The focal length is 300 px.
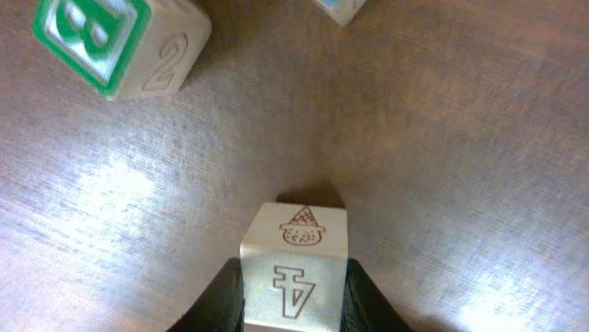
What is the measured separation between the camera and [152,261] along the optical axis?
13.8 centimetres

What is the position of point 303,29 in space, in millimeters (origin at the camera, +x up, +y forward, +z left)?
(42, 92, -4)

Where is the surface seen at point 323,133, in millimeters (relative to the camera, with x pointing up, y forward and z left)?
(11, 100, -11)

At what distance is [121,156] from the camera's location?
124 millimetres

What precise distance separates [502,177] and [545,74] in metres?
0.031

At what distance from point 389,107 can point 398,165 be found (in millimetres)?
19

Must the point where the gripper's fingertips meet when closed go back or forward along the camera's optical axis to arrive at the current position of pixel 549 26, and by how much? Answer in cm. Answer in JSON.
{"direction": "back", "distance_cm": 1.7}

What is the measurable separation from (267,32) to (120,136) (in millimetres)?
74

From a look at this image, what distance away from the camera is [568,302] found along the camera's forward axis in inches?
3.79

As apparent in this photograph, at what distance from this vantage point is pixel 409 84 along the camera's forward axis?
90 millimetres

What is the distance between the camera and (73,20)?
0.252 ft

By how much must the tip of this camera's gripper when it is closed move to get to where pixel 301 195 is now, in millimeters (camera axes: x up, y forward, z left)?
(24, 14, -4)

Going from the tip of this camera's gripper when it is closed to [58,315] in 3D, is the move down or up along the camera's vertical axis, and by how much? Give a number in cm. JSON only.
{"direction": "down", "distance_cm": 5.1}

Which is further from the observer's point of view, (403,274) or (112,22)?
(403,274)

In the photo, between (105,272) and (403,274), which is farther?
(105,272)

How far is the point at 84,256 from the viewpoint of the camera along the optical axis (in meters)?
0.149

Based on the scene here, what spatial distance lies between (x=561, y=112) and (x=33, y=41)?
186mm

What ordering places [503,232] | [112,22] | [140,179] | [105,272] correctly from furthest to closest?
[105,272] → [140,179] → [503,232] → [112,22]

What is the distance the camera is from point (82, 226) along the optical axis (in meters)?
0.142

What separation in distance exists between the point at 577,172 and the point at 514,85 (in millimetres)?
32

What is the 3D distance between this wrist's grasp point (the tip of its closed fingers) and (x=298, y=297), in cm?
1.0

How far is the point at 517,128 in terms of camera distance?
0.086m

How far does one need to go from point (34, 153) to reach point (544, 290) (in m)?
0.211

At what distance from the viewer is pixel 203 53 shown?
10.3cm

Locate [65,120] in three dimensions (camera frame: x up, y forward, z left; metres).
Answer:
(0.019, 0.126, 0.097)

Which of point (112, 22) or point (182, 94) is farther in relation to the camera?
point (182, 94)

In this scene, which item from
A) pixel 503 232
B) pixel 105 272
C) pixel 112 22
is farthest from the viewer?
pixel 105 272
